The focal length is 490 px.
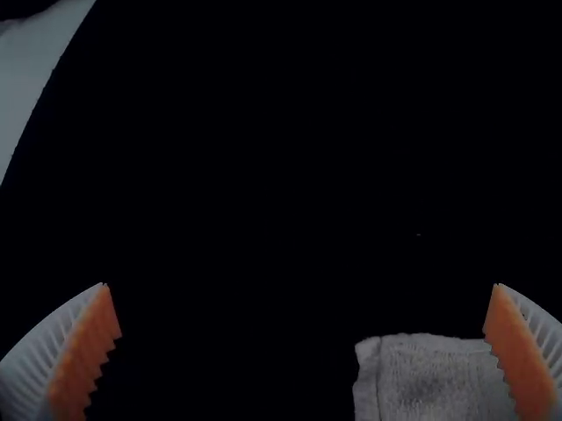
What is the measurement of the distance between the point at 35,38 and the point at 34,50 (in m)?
0.042

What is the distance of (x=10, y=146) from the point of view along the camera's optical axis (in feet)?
1.252

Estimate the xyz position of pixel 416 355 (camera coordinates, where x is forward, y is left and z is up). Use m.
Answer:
(0.216, -0.052, -0.064)

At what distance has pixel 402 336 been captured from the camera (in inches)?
9.03

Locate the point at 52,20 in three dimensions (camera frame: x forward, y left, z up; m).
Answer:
(0.531, 0.357, 0.279)

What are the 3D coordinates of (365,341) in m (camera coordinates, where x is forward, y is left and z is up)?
(0.232, -0.029, -0.061)

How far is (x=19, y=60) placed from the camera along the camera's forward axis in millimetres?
483

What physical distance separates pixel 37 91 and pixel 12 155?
113 mm

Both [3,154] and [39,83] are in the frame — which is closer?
[3,154]

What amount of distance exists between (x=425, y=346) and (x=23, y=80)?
503mm

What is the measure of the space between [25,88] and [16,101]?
0.068 ft

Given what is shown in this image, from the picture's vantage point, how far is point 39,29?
524 millimetres

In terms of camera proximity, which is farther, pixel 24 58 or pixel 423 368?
pixel 24 58

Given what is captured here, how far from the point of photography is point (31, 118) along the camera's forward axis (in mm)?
378

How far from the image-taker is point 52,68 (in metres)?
0.449

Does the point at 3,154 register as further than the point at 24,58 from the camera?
No

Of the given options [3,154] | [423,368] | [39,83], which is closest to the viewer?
[423,368]

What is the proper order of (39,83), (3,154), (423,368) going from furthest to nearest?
1. (39,83)
2. (3,154)
3. (423,368)

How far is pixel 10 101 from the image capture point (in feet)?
1.405

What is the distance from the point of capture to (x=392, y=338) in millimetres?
229

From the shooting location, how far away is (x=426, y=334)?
0.232 meters

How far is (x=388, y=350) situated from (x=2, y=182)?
1.100 ft
